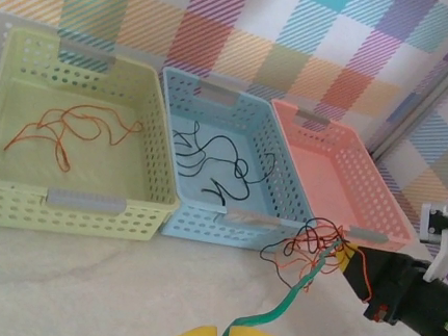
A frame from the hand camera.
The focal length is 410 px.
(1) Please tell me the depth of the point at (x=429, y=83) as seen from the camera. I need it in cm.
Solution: Around 92.3 cm.
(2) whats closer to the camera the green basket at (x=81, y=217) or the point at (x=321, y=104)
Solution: That would be the green basket at (x=81, y=217).
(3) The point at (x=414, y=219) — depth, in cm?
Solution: 94.3 cm, roughly.
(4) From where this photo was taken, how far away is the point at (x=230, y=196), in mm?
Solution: Looks like 645 mm.
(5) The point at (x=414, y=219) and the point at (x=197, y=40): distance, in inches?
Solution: About 25.1 in apart.
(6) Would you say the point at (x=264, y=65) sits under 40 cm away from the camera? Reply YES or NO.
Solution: NO.
